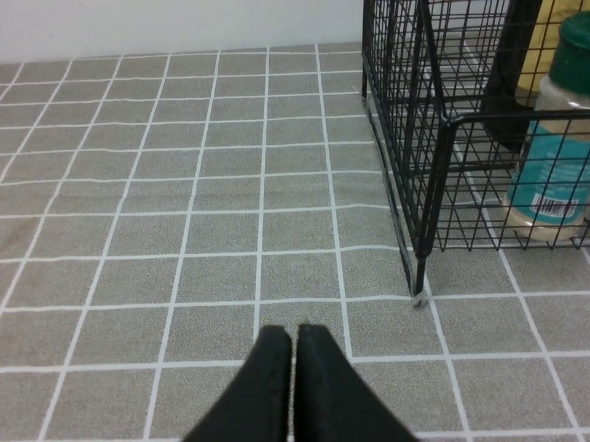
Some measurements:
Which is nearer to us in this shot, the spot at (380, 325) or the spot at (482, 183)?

spot at (380, 325)

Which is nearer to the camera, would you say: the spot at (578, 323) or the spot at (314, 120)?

spot at (578, 323)

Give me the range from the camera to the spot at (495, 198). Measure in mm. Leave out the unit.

367

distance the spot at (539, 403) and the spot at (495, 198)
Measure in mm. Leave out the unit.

151

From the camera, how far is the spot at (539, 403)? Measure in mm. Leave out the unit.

254

